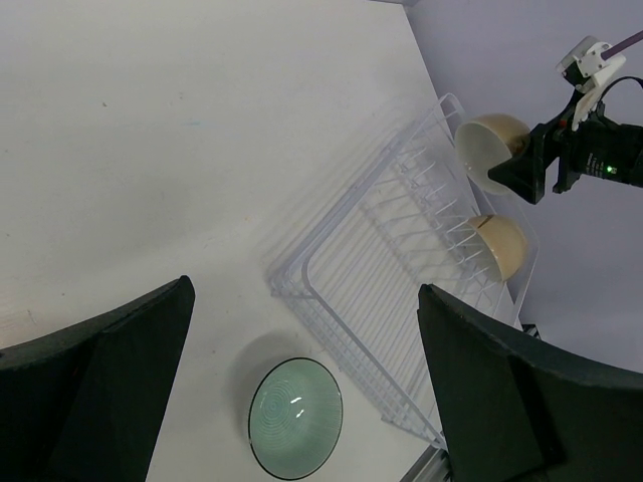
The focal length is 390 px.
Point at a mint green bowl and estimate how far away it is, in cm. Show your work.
Location: (297, 409)
Opposite edges: (249, 419), (342, 419)
Size in the image = 342 - 249 = 93 px
True size ≈ 9.6 cm
Distance from the camera = focal length · true size / size in the image = 390 · 9.6 / 93 = 40.3 cm
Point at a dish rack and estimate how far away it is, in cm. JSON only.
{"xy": [396, 235], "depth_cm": 61.0}
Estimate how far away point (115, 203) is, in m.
0.37
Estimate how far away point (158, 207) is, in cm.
39.6
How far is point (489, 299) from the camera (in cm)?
74.2
